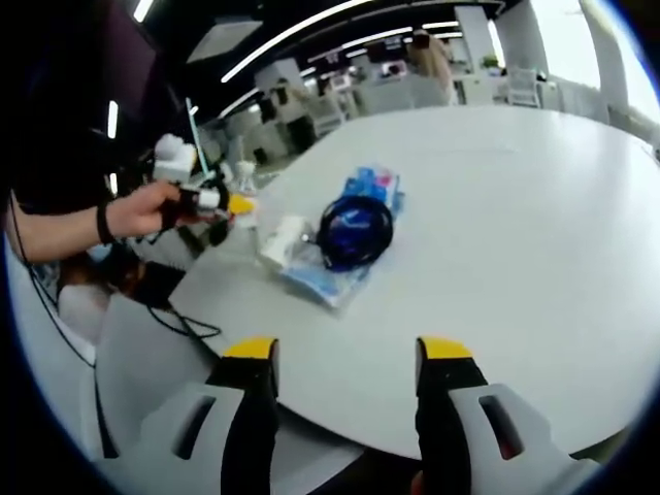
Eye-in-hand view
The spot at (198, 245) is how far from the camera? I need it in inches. The spot at (198, 245) lies at roughly 59.7 inches from the camera.
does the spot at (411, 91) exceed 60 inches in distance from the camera yep
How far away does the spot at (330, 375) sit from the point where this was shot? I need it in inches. The z-distance from the camera to the spot at (330, 375) is 7.5 inches.
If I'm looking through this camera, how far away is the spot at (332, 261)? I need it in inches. From the lens, the spot at (332, 261) is about 11.0 inches away.
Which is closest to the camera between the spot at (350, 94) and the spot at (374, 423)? In the comparison between the spot at (350, 94) and the spot at (374, 423), the closer to the camera is the spot at (374, 423).
